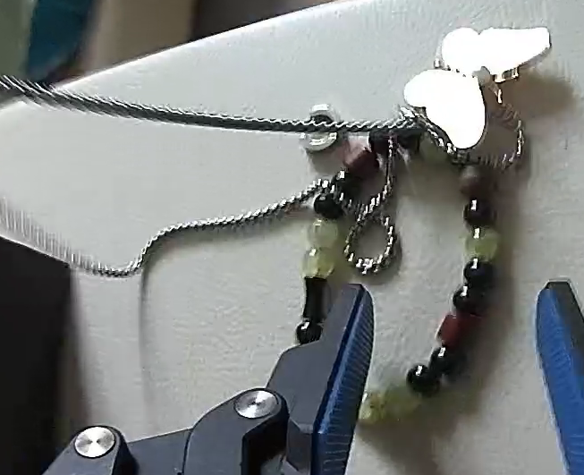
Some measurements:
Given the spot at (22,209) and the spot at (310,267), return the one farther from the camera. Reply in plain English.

In terms of distance to the camera, between the spot at (22,209) and the spot at (310,267) the larger belongs to the spot at (22,209).

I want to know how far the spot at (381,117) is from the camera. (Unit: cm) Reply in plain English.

The spot at (381,117) lies at roughly 14.8 cm from the camera.

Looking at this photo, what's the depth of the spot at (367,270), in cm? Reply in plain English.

The image puts the spot at (367,270) at a depth of 13.9 cm.

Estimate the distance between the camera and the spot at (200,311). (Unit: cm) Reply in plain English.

Seen from the camera, the spot at (200,311) lies at a depth of 15.8 cm.

